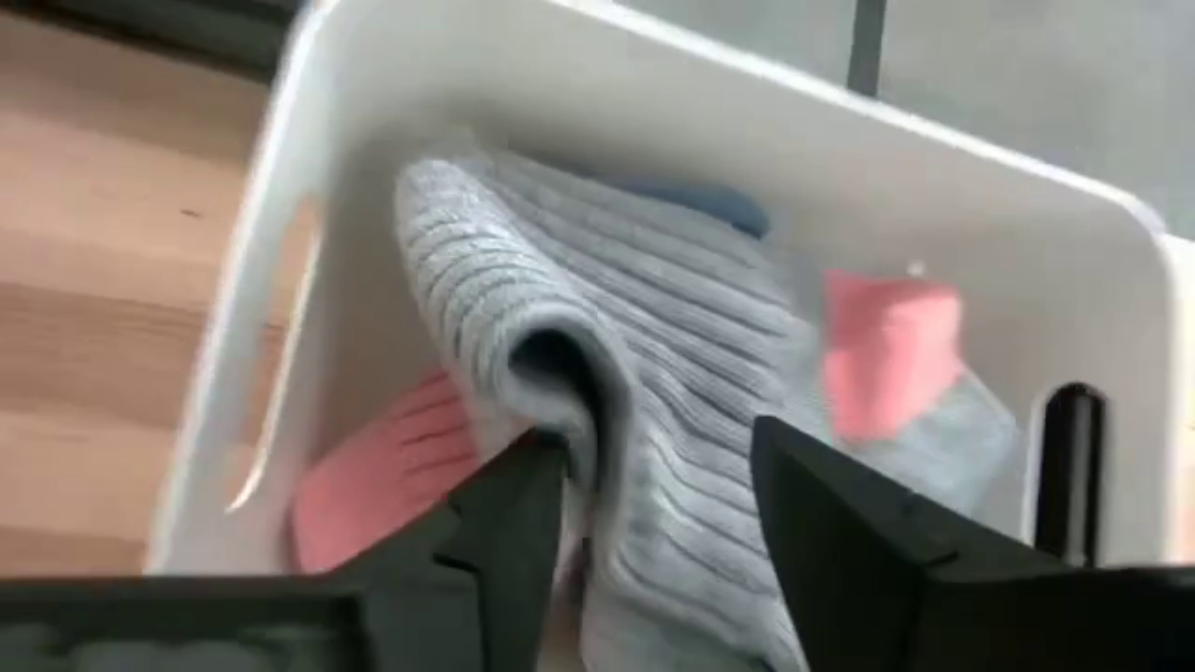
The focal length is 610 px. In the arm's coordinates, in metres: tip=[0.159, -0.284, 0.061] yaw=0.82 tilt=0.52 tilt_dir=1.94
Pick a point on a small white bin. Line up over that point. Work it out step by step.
Small white bin: pixel (574, 77)
Spot straight below the gripper: (659, 436)
Gap right in the picture ~ -0.017 m
Gap up in the picture ~ 0.072 m
Picture right, in the arm's axes = (cos(yaw), sin(yaw)) = (cos(0.82), sin(0.82)) = (0.682, 0.731)
Picture up, in the arm's axes = (-sin(yaw), cos(yaw)) = (-0.731, 0.682)
Move = gap right * picture right + gap up * picture up = -0.017 * (0.682, 0.731) + 0.072 * (-0.731, 0.682) = (-0.064, 0.037) m
Goal = tip + move = (0.159, -0.284) + (-0.064, 0.037) = (0.095, -0.247) m
Distance to move = sqrt((-0.064)**2 + 0.037**2) = 0.074 m
Lined up already (within 0.02 m)? 0.074 >= 0.02, so no
